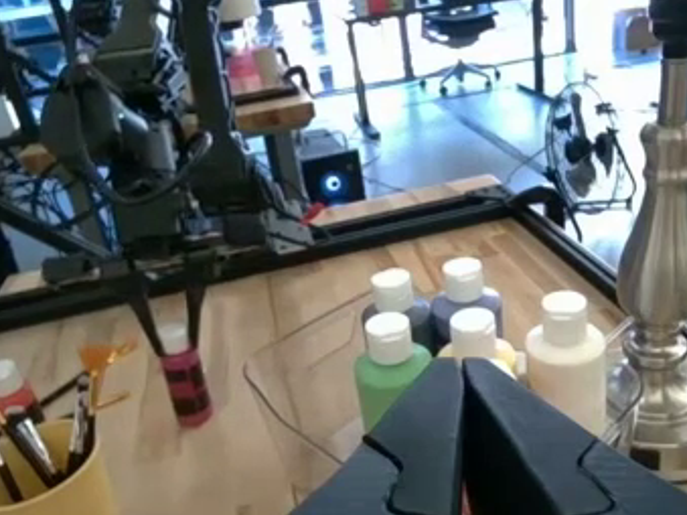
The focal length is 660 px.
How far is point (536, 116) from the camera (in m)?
3.90
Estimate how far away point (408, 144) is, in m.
3.72
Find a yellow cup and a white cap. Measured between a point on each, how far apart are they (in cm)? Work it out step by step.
Yellow cup: pixel (78, 503), depth: about 40.9 cm
White cap: pixel (388, 333), depth: about 39.2 cm
Offset in the image plane: about 22.1 cm
Depth offset = 40.9 - 39.2 = 1.7 cm
Total distance = sqrt(offset in the image plane^2 + depth offset^2) = sqrt(22.1^2 + 1.7^2) = 22.2 cm
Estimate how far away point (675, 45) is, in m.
0.38
